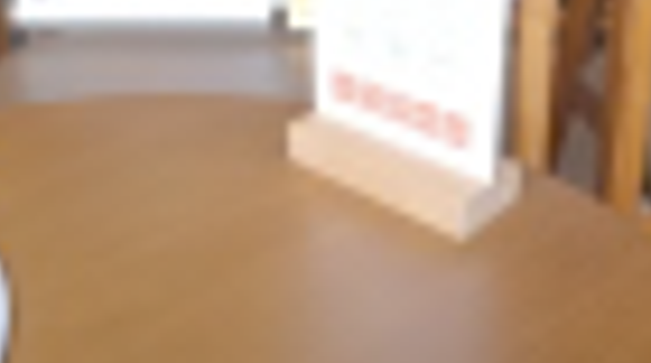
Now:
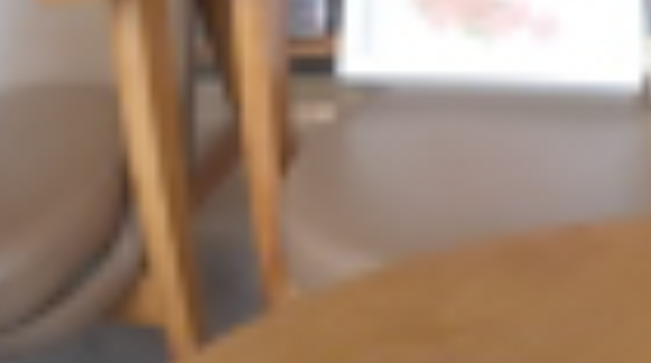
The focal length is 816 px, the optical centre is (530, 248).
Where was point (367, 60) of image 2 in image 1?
[40, 6]
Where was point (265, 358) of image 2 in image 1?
out of view
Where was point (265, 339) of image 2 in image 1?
out of view
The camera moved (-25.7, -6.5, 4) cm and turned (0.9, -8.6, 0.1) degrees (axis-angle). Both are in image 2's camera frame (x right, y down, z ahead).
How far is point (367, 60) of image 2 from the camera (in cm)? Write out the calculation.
Same point in image 1: (40, 6)
Lens distortion: too large to triangulate
Depth ≈ 77.4 cm
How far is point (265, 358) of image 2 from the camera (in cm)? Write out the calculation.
Same point in image 1: out of view, so can't triangulate
Depth ≈ 32.6 cm
